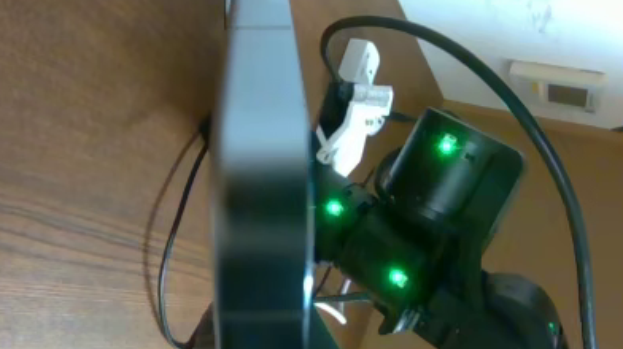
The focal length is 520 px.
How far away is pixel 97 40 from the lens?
311mm

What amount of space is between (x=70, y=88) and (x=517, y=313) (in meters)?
0.289

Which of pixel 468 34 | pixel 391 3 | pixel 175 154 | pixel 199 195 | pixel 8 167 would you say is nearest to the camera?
pixel 8 167

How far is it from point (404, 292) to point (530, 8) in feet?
1.498

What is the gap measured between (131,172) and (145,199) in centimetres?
3.0

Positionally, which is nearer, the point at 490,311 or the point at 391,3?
the point at 490,311

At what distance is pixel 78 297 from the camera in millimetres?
356

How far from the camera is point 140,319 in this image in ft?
1.384

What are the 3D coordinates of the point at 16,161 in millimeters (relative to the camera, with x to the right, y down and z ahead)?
(-171, -8, 286)

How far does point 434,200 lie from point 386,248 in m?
0.043

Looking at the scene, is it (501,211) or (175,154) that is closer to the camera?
(501,211)

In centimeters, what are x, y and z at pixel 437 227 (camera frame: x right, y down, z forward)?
(7.5, 3.1, 32.0)

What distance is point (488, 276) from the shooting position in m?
0.333

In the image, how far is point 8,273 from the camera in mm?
302

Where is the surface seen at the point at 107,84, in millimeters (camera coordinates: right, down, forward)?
(-135, -59, 327)

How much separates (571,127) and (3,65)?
92.7cm

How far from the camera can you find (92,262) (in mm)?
359

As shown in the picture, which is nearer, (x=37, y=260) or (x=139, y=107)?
(x=37, y=260)

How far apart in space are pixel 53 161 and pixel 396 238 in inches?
8.63

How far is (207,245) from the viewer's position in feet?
1.553

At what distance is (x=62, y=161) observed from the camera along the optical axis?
314 millimetres

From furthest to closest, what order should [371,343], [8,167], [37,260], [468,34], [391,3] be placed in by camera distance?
1. [371,343]
2. [468,34]
3. [391,3]
4. [37,260]
5. [8,167]

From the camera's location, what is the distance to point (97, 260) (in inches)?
14.30
